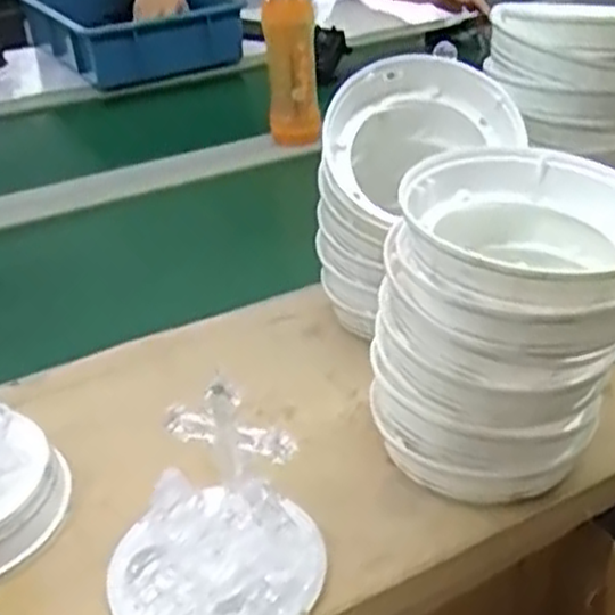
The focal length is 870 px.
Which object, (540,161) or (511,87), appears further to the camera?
(511,87)

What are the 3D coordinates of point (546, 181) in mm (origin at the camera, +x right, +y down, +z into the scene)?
(159, -84, 575)

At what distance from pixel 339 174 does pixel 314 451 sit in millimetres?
223

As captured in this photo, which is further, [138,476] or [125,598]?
[138,476]

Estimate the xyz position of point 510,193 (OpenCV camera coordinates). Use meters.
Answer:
(0.135, -0.076, 0.575)

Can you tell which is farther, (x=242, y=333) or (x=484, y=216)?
(x=242, y=333)

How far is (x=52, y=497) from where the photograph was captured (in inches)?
22.39

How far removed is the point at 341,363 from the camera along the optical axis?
2.303 ft

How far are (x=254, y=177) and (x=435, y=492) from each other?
24.84 inches

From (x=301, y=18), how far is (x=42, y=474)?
66.1cm

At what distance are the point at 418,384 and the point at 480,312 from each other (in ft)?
0.26

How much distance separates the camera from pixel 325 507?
1.894 feet

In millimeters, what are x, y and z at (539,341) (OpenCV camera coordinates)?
(129, 19, 477)

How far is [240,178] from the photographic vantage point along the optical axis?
111.3 centimetres

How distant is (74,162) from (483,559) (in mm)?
1048

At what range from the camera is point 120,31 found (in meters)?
1.25

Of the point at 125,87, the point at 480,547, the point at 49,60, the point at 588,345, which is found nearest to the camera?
the point at 588,345

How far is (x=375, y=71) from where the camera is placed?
2.315 feet

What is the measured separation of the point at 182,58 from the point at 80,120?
183mm

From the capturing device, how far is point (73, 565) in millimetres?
546

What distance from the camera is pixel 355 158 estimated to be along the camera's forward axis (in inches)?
28.41

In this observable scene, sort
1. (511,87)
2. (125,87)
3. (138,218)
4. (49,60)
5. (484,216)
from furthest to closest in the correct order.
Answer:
(49,60) → (125,87) → (138,218) → (511,87) → (484,216)

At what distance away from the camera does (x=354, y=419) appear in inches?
25.76
